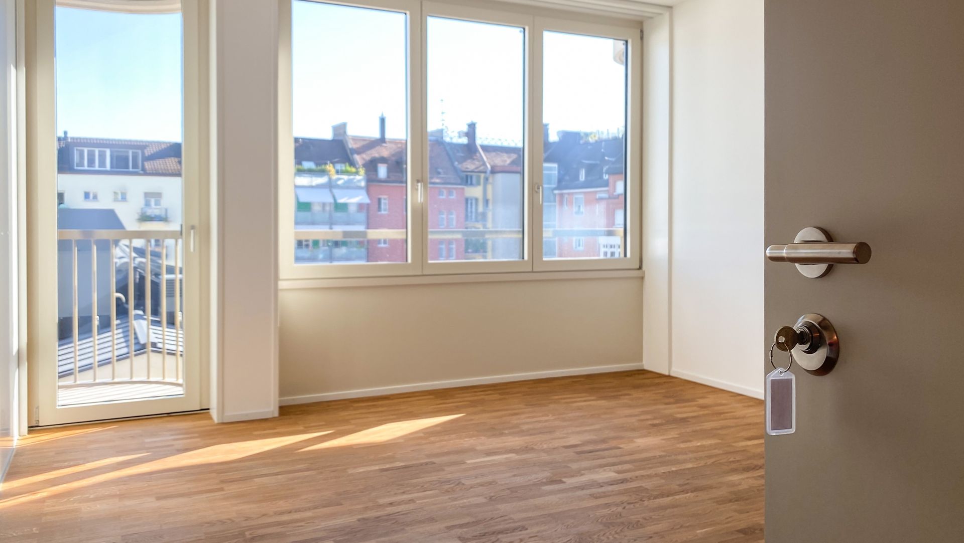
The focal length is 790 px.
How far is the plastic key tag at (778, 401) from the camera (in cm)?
88.6
